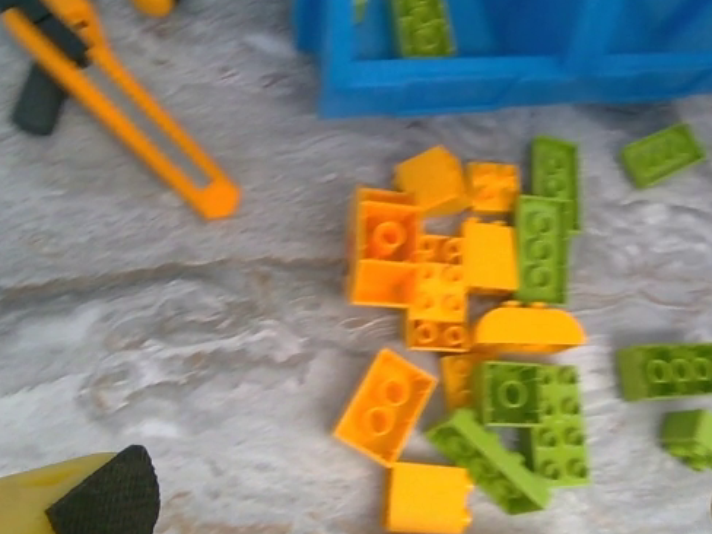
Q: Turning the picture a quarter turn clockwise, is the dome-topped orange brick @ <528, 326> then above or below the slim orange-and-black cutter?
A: below
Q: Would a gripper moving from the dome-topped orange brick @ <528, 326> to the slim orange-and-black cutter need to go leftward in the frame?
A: yes
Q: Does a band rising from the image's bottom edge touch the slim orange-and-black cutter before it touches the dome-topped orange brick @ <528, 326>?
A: no
